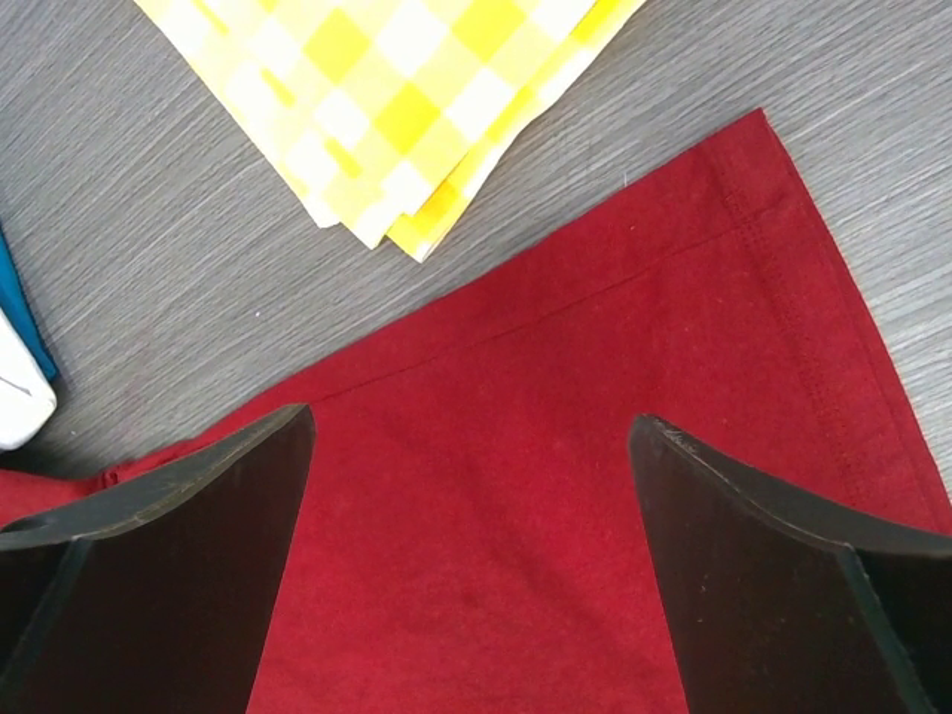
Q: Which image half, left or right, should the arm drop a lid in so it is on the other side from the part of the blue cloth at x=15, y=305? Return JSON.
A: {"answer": "right"}
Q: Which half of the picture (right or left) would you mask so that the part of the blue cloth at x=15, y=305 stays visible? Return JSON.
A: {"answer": "right"}
